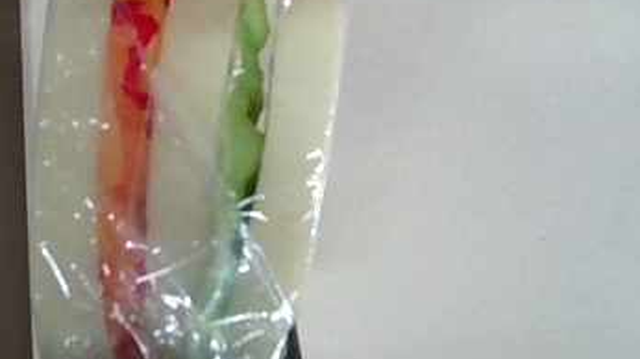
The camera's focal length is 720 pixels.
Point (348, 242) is 0 centimetres above the table.
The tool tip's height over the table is 6 centimetres.
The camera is 20 centimetres above the table.
